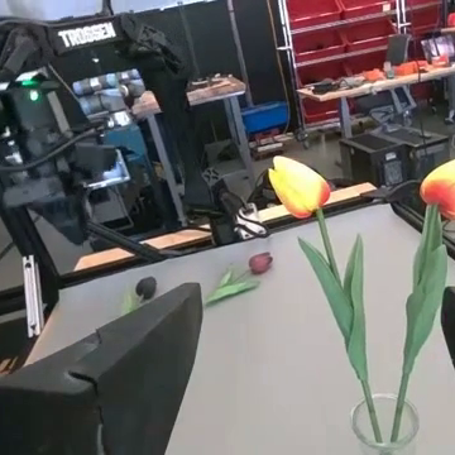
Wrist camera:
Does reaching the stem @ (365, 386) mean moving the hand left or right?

Easy: right.

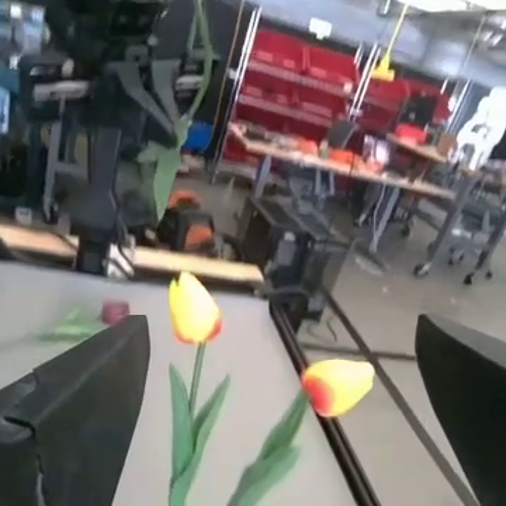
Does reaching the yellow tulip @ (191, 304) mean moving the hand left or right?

Easy: left.

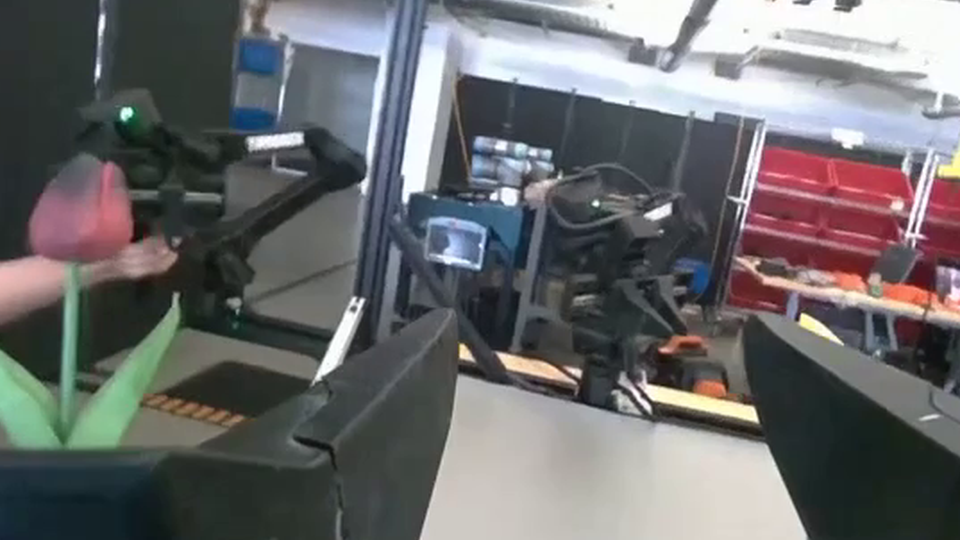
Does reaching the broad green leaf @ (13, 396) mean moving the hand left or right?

Easy: left.

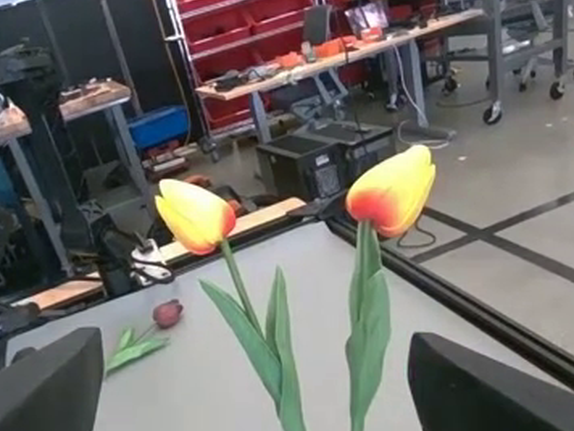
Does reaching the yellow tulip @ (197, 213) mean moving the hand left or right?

Easy: left.

